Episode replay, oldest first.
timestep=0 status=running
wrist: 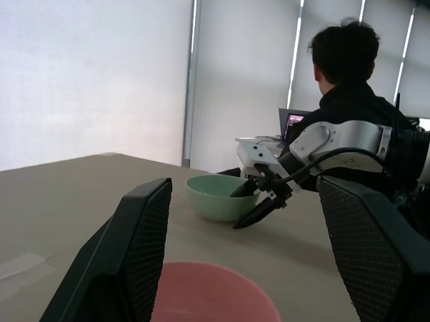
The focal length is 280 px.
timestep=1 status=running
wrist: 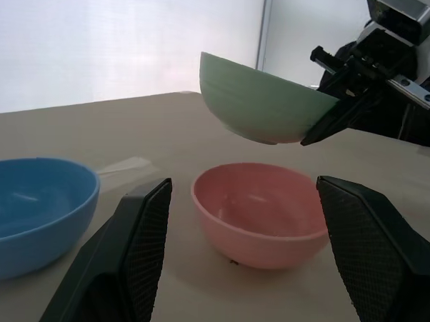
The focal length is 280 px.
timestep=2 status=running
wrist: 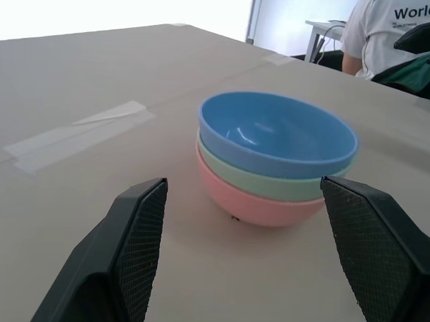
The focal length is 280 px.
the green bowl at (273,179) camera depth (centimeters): 19
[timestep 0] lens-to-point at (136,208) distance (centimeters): 7
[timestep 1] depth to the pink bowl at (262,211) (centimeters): 30
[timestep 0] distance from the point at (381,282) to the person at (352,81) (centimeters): 100
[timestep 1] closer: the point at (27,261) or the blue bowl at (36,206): point at (27,261)
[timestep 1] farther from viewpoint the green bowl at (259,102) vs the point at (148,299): green bowl at (259,102)
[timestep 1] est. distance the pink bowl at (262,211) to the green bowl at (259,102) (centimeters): 14
